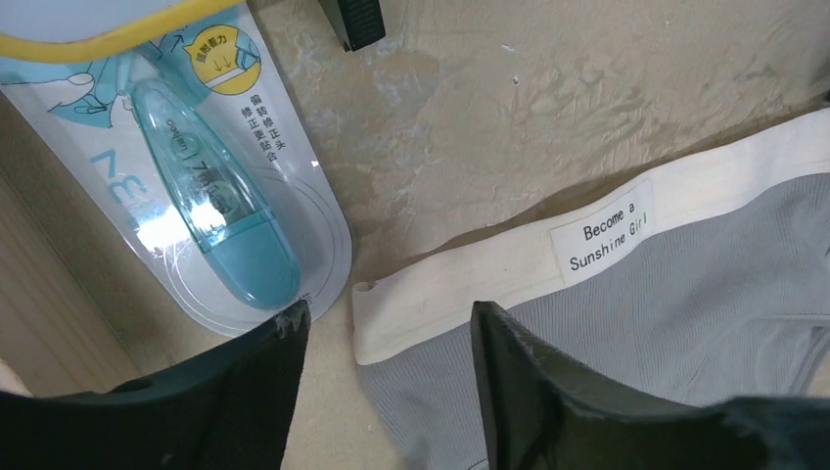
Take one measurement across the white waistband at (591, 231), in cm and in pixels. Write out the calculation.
Actual span ≈ 3.3 cm
Edge pixels: (582, 208), (606, 269)
Span in the image = √((606 − 582)² + (269 − 208)²) = 66 px
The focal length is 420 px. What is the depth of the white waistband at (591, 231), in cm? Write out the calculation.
Depth = focal length × actual span / span in the image = 420 × 3.3 / 66 = 21.0 cm
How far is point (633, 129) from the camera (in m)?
0.20
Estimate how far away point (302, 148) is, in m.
0.16
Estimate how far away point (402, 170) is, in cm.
17.3
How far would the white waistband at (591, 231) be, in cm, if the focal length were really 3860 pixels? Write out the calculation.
Depth = focal length × actual span / span in the image = 3860 × 3.3 / 66 = 193.0 cm
